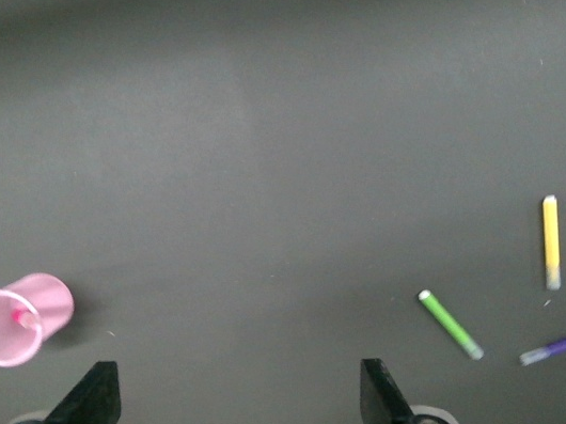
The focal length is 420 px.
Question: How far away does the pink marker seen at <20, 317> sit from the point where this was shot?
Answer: 51.2 centimeters.

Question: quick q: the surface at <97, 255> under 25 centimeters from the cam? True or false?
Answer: False.

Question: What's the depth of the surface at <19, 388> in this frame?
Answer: 55.8 centimeters.

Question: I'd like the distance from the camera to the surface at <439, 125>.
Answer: 57.3 centimeters.

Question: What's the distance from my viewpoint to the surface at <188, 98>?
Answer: 54.0 centimeters.

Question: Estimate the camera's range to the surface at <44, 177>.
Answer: 53.3 centimeters.

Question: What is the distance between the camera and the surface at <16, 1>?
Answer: 51.0 centimeters.

